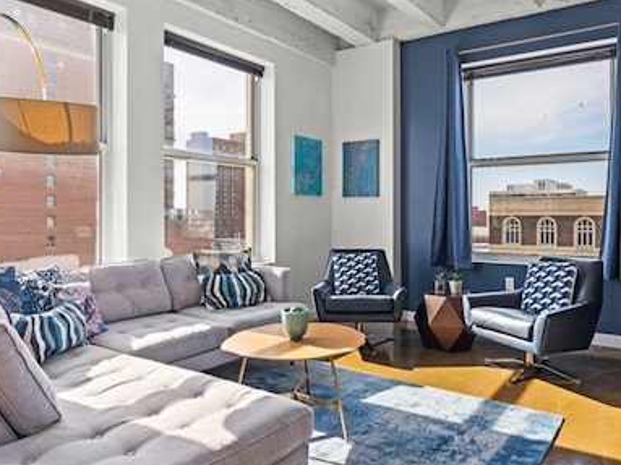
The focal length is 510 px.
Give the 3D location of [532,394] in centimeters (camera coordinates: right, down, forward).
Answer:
(136, 99, 302)

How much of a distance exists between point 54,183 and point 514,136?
3.69 metres

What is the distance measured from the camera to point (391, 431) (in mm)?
2579

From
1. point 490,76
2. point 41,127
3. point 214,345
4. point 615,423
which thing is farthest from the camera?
point 490,76

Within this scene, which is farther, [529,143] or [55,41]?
[529,143]

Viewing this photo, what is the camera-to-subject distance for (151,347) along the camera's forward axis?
290 cm

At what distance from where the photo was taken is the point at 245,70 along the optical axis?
4.68 m

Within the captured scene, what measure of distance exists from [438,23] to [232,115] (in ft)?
6.79

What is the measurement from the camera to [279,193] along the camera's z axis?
192 inches

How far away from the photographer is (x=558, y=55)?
4149 millimetres

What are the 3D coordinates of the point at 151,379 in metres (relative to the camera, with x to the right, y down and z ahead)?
(-0.63, 0.59, 2.18)

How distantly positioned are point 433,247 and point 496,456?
8.59 feet

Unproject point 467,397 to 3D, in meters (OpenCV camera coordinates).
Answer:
(0.94, 0.98, 2.99)

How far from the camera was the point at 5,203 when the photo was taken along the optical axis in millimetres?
3316

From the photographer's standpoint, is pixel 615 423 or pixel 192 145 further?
pixel 192 145

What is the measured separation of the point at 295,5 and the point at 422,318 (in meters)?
2.75

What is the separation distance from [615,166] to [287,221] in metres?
2.91

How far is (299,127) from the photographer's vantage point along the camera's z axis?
5073 millimetres

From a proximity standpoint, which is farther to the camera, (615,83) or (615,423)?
(615,83)

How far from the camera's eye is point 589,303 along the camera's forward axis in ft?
10.7

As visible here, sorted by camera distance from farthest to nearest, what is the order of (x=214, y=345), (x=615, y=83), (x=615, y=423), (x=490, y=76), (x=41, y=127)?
(x=490, y=76) > (x=615, y=83) > (x=214, y=345) > (x=615, y=423) > (x=41, y=127)

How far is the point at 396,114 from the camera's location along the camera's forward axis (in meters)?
5.00

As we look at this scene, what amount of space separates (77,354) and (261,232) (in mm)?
2445
